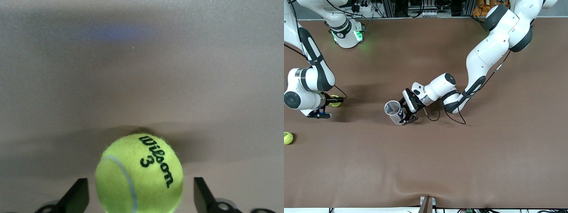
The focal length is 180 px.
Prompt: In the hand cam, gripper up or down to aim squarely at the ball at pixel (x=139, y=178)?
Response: up

